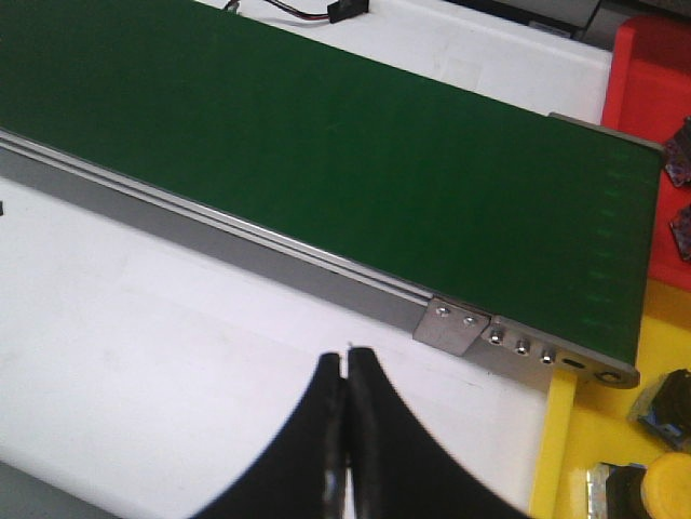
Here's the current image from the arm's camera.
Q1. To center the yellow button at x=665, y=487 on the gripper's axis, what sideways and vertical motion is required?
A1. right 14.4 cm / down 11.7 cm

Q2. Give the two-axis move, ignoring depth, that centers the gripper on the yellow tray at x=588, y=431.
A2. right 14.7 cm / down 15.0 cm

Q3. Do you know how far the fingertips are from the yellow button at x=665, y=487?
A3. approx. 20.7 cm

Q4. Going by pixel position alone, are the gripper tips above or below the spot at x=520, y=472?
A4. above

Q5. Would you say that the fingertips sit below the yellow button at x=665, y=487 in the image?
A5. no

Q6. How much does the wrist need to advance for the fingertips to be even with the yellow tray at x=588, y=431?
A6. approx. 17.1 cm

